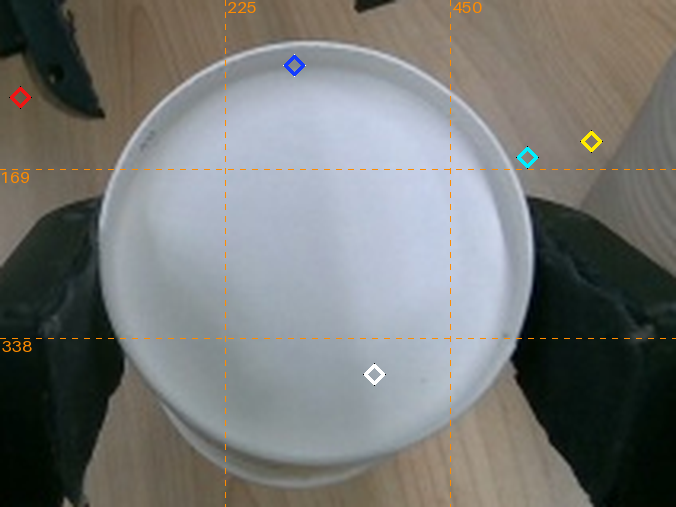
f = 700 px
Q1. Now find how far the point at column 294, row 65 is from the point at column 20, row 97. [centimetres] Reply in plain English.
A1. In the real scene, the point at column 20, row 97 and the point at column 294, row 65 are separated by 21.2 cm, point to point.

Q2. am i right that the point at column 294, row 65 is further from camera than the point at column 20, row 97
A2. No.

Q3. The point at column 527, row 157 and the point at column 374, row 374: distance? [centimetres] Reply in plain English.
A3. The straight-line distance between the point at column 527, row 157 and the point at column 374, row 374 is 17.0 cm.

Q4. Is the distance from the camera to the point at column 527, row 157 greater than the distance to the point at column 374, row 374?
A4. Yes.

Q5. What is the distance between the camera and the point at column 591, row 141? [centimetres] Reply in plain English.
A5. The point at column 591, row 141 sits 23.6 cm from the camera.

